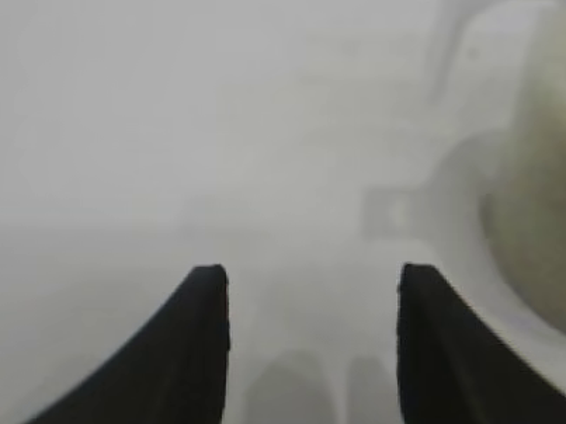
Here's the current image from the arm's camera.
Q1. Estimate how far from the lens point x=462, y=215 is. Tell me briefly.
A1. It's 7.2 inches away.

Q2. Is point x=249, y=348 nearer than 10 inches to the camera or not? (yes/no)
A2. yes

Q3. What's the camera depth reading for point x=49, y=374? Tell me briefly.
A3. 5.8 inches or so.

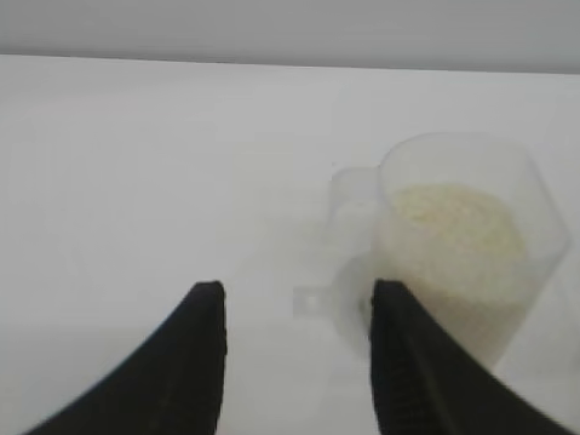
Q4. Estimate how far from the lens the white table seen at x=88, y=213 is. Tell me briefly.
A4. It's 13.1 inches away.

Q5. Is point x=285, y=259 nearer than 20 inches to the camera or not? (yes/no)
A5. yes

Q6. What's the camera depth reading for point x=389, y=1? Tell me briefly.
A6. 17.8 inches or so.

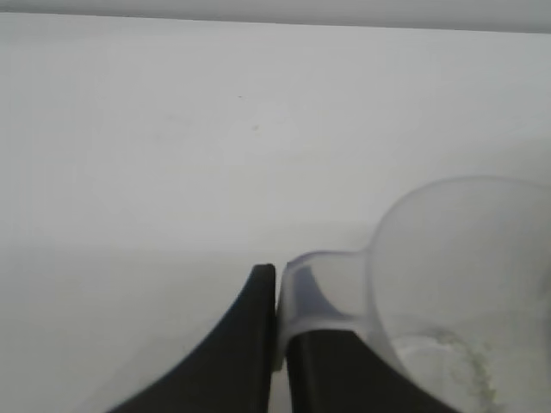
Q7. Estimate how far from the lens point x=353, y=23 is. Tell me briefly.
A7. It's 15.2 inches away.

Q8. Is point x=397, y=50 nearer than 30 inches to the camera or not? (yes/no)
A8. yes

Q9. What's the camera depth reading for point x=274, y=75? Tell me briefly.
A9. 11.8 inches or so.

